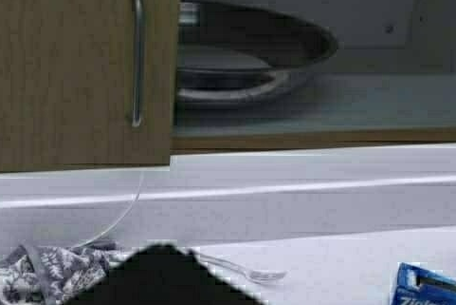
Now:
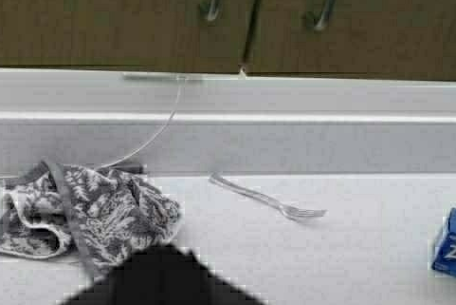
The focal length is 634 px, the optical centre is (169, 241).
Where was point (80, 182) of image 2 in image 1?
[55, 262]
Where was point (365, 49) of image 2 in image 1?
[279, 137]
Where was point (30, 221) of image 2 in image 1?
[10, 301]
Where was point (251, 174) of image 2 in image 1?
[217, 243]
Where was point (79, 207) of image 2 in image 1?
[54, 285]
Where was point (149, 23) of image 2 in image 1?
[88, 130]
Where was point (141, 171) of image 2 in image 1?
[114, 247]
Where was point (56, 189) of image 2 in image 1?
[33, 270]
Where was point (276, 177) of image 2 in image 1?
[240, 244]
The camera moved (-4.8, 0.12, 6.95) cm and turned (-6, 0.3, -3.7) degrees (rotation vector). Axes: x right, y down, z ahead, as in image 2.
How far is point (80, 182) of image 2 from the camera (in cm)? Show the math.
Same point in image 1: (55, 262)
Lens distortion: small
Corrected for the turn = (55, 262) rotated by (6, -0.3, 3.7) degrees = (52, 188)
Shift in x = 52 − 80 = -28 px
Pixels from centre = 52 − 169 = -117 px
Depth = (focal length × move right − pixels from centre × move ahead) ÷ shift = (634 × (-4.8) − (-117) × 6.95) ÷ (-28) = (-3043.2 − (-813.15)) ÷ (-28) = -2230.05 ÷ (-28) = 79.6 cm
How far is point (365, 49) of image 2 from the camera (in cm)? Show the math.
Same point in image 1: (279, 137)
Lens distortion: small
Corrected for the turn = (279, 137) rotated by (6, -0.3, 3.7) degrees = (287, 75)
Shift in x = 287 − 365 = -78 px
Pixels from centre = 287 − 169 = 118 px
Depth = (focal length × move right − pixels from centre × move ahead) ÷ shift = (634 × (-4.8) − 118 × 6.95) ÷ (-78) = (-3043.2 − 820.1) ÷ (-78) = -3863.3 ÷ (-78) = 49.5 cm
